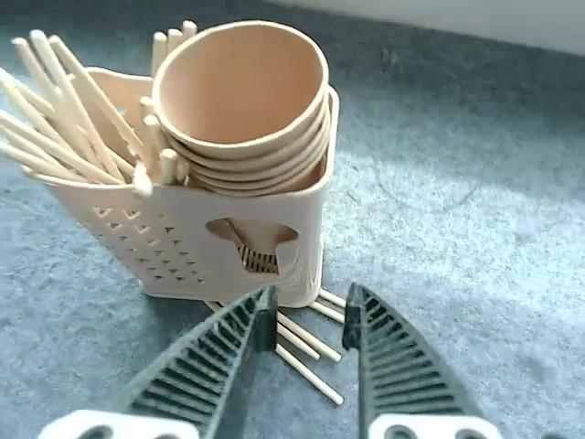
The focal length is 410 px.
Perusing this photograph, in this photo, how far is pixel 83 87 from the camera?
213 mm

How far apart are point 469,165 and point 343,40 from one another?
19.0 cm

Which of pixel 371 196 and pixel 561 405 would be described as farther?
pixel 371 196

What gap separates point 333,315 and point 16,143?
0.229m

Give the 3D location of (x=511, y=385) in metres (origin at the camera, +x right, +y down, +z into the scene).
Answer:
(0.146, 0.117, 0.291)

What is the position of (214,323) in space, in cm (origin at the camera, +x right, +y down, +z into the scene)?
(-2.3, 2.7, 10.7)

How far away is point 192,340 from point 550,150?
376 millimetres

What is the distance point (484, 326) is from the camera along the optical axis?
0.309 meters

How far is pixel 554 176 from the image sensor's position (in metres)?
0.357

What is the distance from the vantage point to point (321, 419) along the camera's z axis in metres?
0.289

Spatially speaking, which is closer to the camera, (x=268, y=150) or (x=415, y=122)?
(x=268, y=150)

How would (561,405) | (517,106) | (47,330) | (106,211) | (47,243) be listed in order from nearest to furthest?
(106,211), (561,405), (47,330), (47,243), (517,106)

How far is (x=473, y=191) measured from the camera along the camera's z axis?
0.356 m

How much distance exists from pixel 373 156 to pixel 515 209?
0.128m

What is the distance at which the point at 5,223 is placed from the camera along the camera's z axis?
36.9cm

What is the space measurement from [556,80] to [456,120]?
0.111m

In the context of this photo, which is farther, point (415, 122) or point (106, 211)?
point (415, 122)

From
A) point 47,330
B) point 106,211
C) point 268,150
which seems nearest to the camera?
point 268,150

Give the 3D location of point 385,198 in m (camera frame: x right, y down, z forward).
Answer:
(0.071, -0.019, 0.359)

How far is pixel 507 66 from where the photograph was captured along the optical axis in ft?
1.348

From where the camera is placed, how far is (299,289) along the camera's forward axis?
0.290 m

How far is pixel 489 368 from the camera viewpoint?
0.974 feet

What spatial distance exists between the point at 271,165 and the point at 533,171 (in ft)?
0.944
